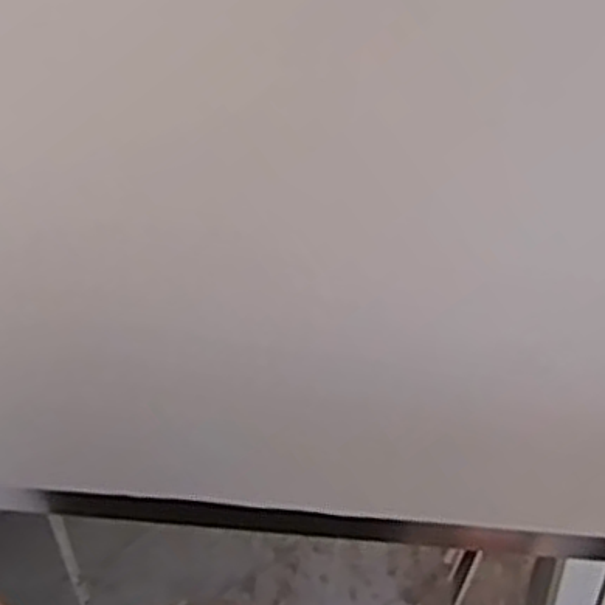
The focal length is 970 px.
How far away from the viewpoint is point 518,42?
0.39 metres

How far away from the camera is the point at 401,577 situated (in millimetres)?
2664

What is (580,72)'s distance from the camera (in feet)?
1.25

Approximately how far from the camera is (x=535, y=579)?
260.0cm

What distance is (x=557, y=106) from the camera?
1.282 ft

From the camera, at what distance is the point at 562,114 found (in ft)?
1.28

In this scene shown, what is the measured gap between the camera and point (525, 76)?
0.39 meters

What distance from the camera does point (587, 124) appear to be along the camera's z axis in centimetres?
38.8

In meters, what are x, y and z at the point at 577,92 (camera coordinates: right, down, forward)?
(0.107, -0.081, 0.385)

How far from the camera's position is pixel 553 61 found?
0.38 metres
